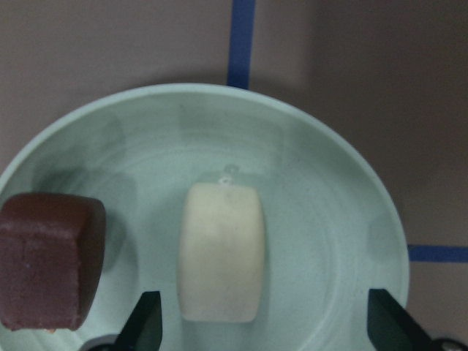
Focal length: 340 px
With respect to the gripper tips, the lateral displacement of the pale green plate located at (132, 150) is 0.06 m left.
